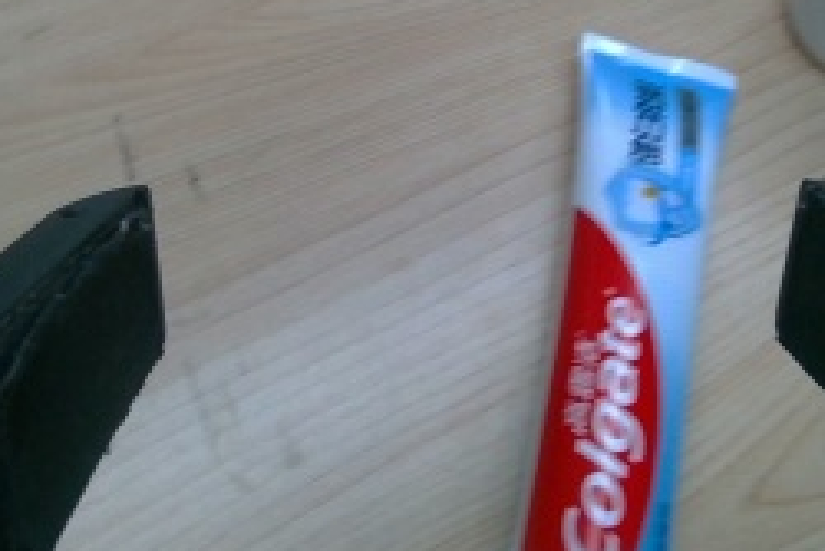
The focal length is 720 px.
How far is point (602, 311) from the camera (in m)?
0.201
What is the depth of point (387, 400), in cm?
22.0
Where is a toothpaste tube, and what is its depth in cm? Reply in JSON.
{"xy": [655, 100], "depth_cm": 24.8}
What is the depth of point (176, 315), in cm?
23.5
